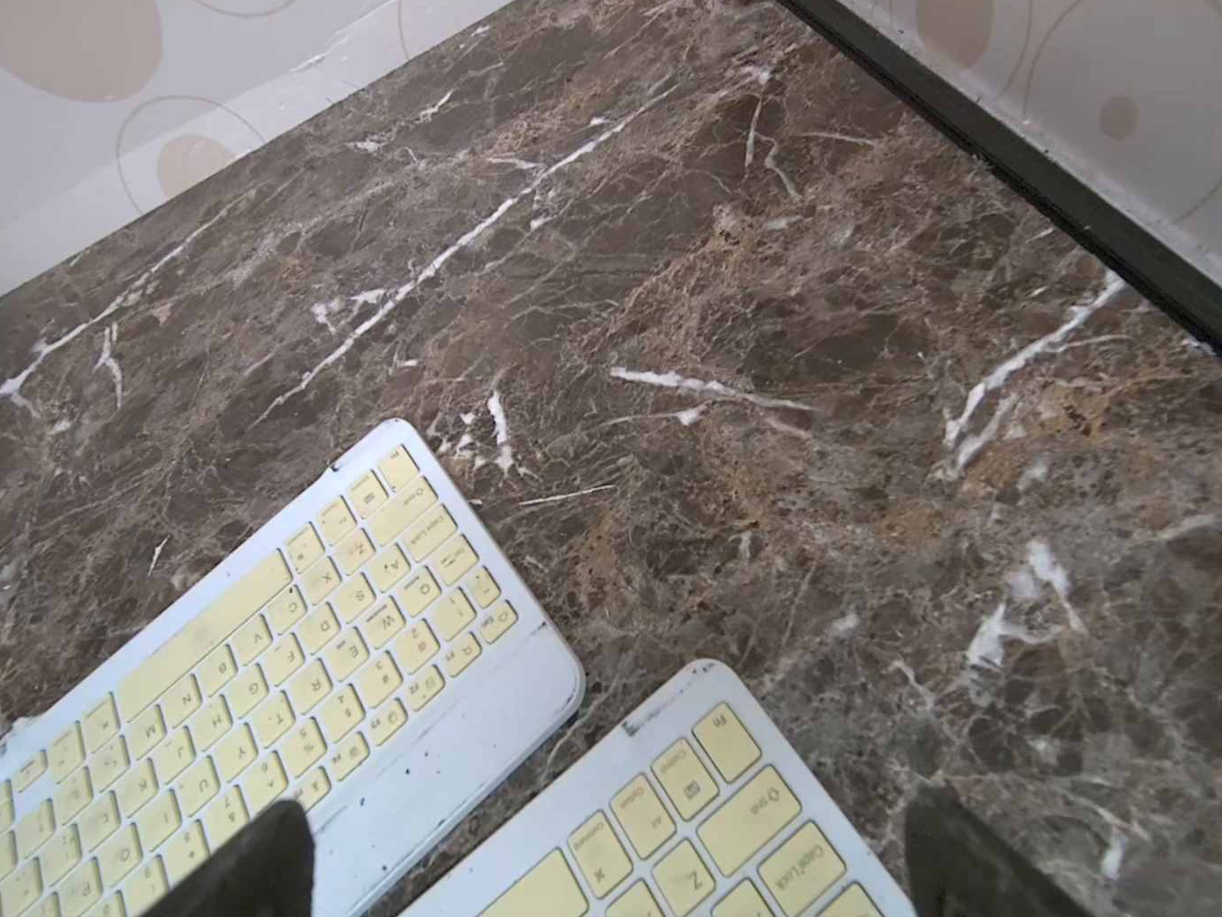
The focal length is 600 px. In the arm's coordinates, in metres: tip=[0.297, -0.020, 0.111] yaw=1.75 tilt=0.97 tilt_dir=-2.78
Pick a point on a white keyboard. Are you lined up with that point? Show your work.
White keyboard: pixel (357, 672)
Going straight down, the gripper lands at: (692, 826)
Gap right in the picture: about -0.123 m
Gap up in the picture: about 0.046 m
Picture right, in the arm's axes = (cos(yaw), sin(yaw)) = (cos(1.75), sin(1.75)) = (-0.178, 0.984)
Picture up, in the arm's axes = (-sin(yaw), cos(yaw)) = (-0.984, -0.178)
Move = gap right * picture right + gap up * picture up = -0.123 * (-0.178, 0.984) + 0.046 * (-0.984, -0.178) = (-0.023, -0.129) m
Target = tip + move = (0.297, -0.020) + (-0.023, -0.129) = (0.274, -0.149) m
Distance to move = sqrt((-0.023)^2 + (-0.129)^2) = 0.131 m
Lined up (within 0.02 m)? 0.131 >= 0.02, so no
